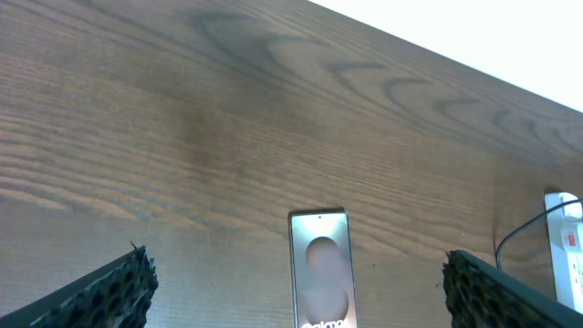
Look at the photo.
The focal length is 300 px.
* **camera proximity the point at [293, 113] vs the point at [74, 120]:** the point at [74, 120]
* **depth of the point at [265, 197]:** 35.5 centimetres
* **more remote of the point at [110, 123] and the point at [349, 262]:** the point at [349, 262]
* **the point at [559, 141]/the point at [235, 169] closer to camera:** the point at [235, 169]
